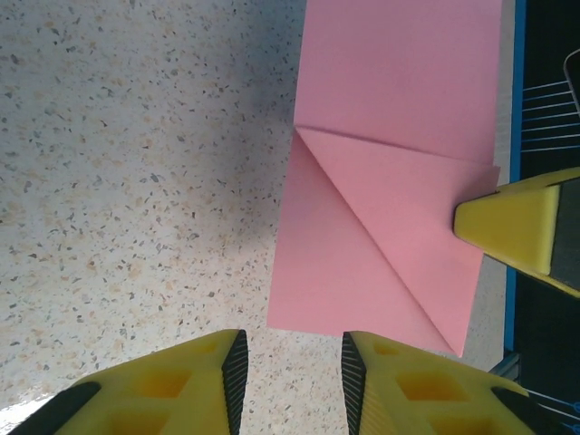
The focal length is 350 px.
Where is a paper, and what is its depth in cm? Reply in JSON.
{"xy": [395, 113], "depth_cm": 15.8}
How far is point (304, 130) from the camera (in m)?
0.157
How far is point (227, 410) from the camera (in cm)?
7.1
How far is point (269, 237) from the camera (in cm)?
23.6
